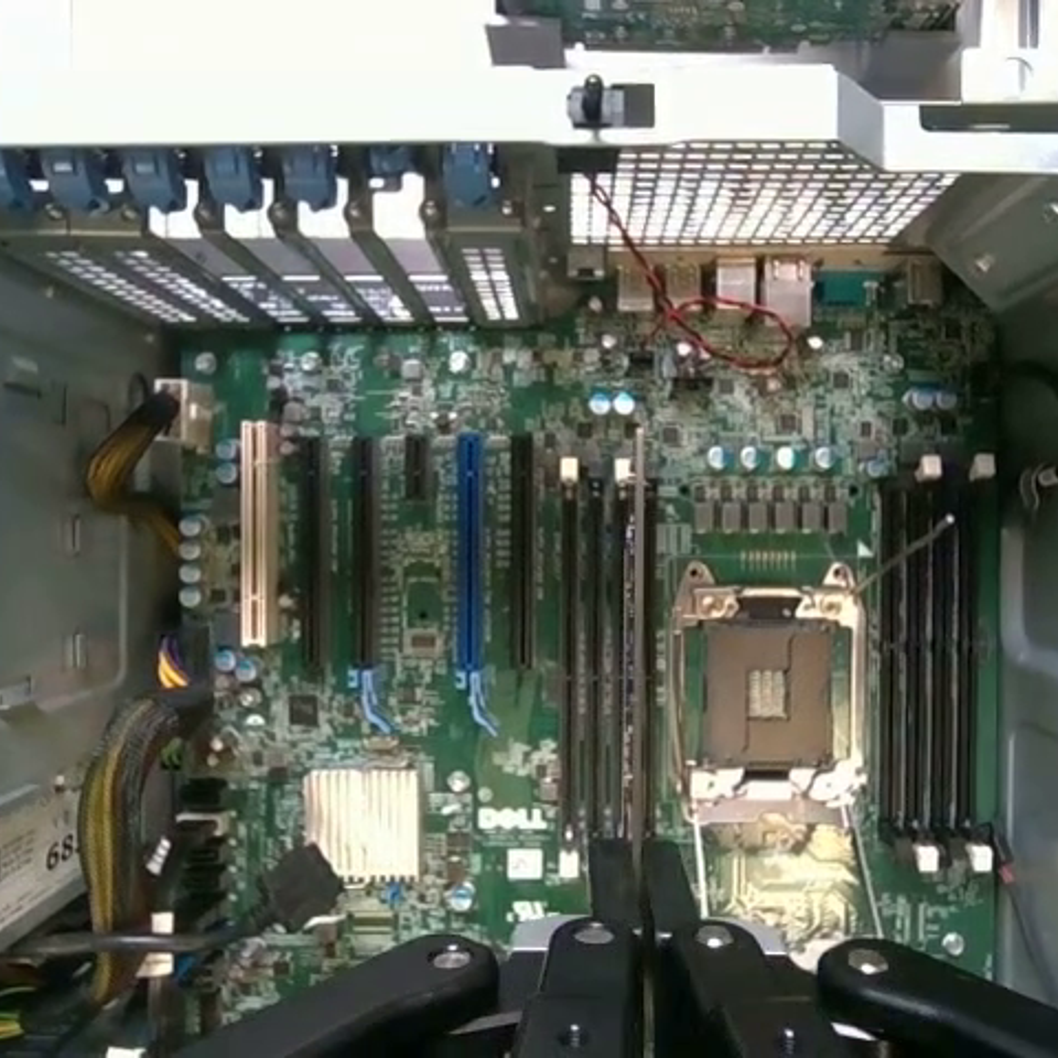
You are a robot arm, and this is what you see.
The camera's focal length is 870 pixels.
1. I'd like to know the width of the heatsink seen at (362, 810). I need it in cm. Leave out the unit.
4.3
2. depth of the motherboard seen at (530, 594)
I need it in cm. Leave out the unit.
33.8
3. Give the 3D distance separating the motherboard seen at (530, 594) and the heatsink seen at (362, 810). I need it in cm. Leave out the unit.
10.7
